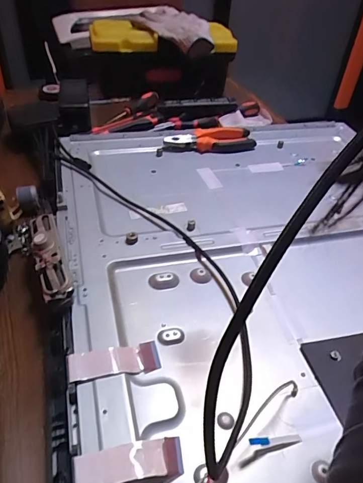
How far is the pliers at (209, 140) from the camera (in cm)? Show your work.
Edges: (163, 140), (254, 140)
True span across the line of sight ≈ 16.1 cm
Span in pixels = 254 - 163 = 91 px
Focal length ≈ 390 px
Distance = focal length · true span / span in pixels = 390 · 16.1 / 91 = 69.0 cm
